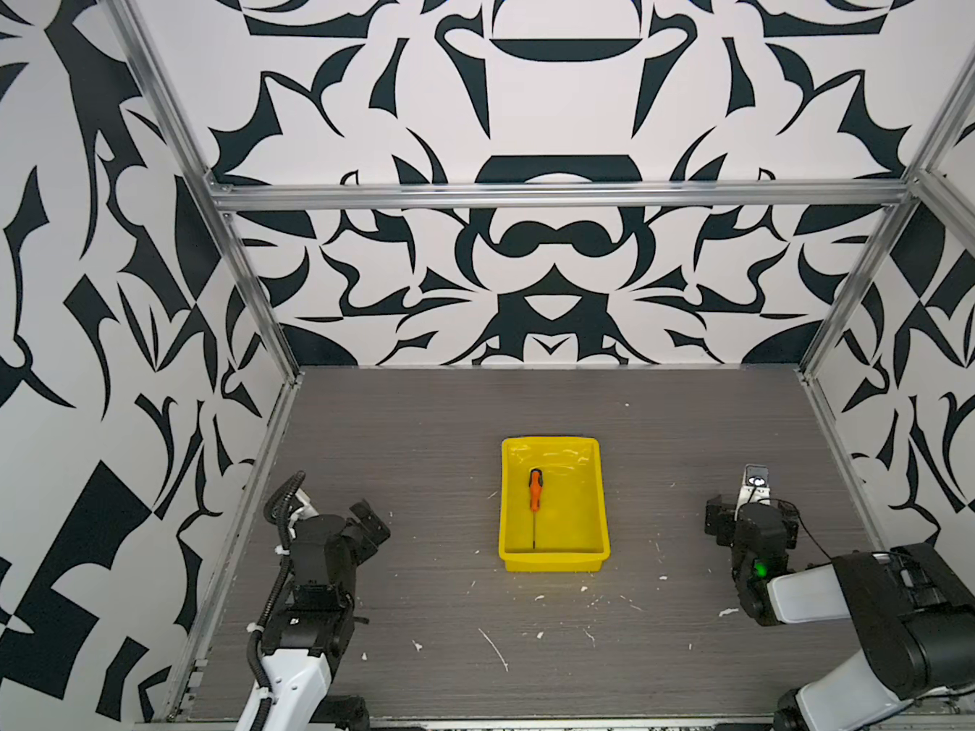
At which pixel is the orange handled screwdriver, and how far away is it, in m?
(535, 480), 1.019 m
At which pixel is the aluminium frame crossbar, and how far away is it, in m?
(217, 195), 0.933 m
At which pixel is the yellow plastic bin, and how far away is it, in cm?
(552, 513), 99.6 cm
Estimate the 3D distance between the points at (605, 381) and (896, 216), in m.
0.61
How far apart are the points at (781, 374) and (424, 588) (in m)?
0.91
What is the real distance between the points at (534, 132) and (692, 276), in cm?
42.5
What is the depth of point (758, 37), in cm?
79.2
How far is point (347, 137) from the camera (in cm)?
89.5
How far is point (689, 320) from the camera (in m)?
1.19
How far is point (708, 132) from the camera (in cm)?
89.4
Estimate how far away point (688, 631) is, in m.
0.87
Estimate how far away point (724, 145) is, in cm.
90.6
